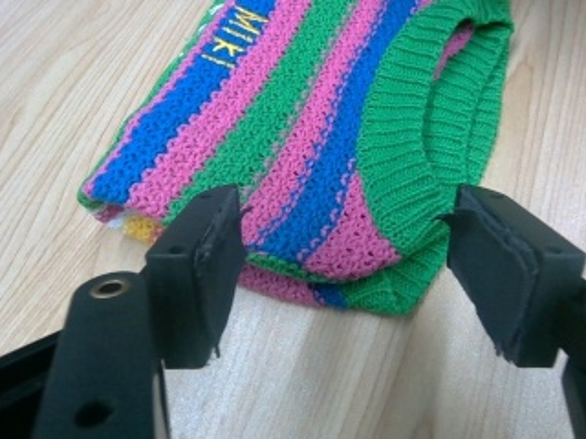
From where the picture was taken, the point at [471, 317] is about 12.0 cm away.
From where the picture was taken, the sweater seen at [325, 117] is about 14.3 cm away.
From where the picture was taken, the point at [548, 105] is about 14.7 cm away.
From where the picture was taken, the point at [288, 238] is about 12.3 cm away.
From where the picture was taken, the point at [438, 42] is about 15.2 cm away.
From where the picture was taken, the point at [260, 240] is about 12.2 cm away.
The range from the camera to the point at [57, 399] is 5.2 cm.
